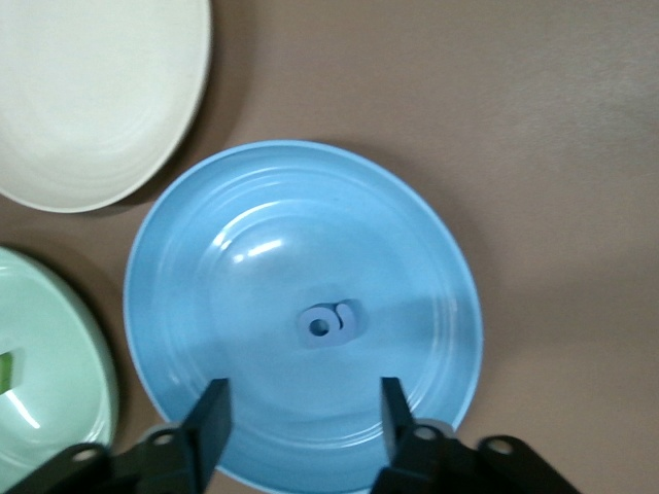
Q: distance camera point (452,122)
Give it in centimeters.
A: 20
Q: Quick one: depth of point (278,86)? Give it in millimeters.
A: 220
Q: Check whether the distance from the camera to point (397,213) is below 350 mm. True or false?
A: true
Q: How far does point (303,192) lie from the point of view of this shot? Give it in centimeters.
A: 22
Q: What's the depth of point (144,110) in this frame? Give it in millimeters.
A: 238
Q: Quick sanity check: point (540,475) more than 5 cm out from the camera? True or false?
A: true
